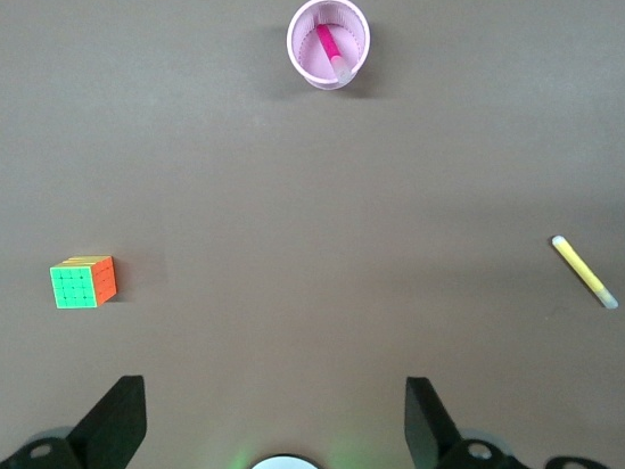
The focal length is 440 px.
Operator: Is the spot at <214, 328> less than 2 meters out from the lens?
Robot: Yes
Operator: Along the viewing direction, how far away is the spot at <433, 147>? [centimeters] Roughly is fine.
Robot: 59 centimeters
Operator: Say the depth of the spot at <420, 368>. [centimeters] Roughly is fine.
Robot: 66 centimeters
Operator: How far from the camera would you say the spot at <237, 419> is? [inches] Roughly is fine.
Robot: 27 inches
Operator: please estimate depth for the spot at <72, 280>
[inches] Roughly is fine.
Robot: 24 inches
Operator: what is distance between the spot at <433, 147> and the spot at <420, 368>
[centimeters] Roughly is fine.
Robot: 32 centimeters
